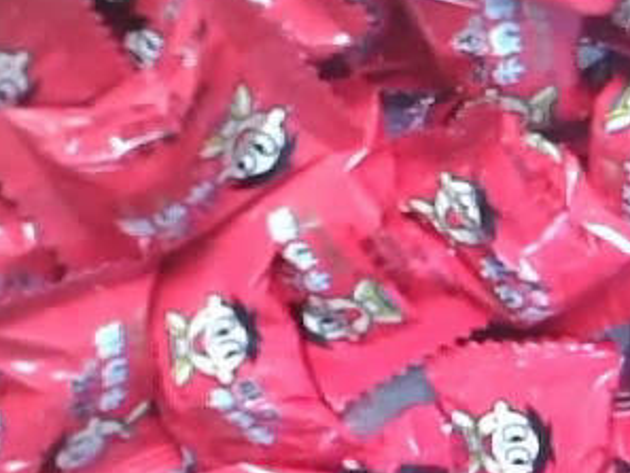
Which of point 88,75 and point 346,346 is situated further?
point 346,346

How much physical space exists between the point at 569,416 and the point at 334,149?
5.3 cm

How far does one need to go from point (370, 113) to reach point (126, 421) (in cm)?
5.8

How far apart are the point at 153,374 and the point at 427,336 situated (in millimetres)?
42

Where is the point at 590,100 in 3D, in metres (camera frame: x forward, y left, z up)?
(0.146, -0.039, 0.019)

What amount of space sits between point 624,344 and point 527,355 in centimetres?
1.6

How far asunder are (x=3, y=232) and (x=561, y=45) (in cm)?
7.7

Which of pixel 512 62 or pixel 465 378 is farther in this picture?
pixel 465 378

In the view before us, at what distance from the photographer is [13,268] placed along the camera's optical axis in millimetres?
142

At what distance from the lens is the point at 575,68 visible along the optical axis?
141 millimetres

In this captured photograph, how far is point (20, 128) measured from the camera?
0.446 ft

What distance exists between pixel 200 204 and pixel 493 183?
40mm

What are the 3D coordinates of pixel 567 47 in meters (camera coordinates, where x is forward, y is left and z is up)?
(0.139, -0.034, 0.025)

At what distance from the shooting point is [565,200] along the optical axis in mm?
143

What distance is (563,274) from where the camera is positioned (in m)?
0.144

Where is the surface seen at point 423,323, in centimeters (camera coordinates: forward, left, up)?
(15.9, -1.7, -1.3)

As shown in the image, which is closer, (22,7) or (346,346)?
(22,7)

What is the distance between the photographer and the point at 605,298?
0.148 meters

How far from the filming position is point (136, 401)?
15.6 centimetres

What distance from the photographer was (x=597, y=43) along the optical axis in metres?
0.143

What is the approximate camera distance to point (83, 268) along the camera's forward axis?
146mm
